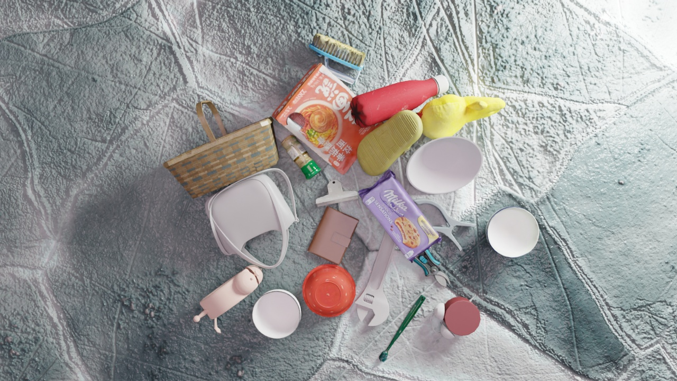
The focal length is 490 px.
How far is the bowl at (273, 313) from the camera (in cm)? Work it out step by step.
Edges: (277, 289), (277, 338)
Real size across the line of sight: about 11.8 cm
Size in the image = 338 - 289 = 49 px
Depth = focal length * real size / size in the image = 490 * 11.8 / 49 = 118.0 cm
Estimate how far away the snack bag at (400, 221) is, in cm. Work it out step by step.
Edges: (375, 182), (424, 250)
Real size across the line of sight: about 19.4 cm
Size in the image = sqrt((424 - 375)^2 + (250 - 182)^2) = 84 px
Depth = focal length * real size / size in the image = 490 * 19.4 / 84 = 113.2 cm
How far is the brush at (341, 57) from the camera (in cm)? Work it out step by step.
Edges: (309, 44), (361, 71)
Real size across the line of sight: about 13.7 cm
Size in the image = sqrt((361 - 309)^2 + (71 - 44)^2) = 59 px
Depth = focal length * real size / size in the image = 490 * 13.7 / 59 = 113.8 cm
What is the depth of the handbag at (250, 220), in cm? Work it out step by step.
Edges: (265, 169), (265, 268)
Real size across the line of sight: about 23.3 cm
Size in the image = 268 - 169 = 99 px
Depth = focal length * real size / size in the image = 490 * 23.3 / 99 = 115.3 cm
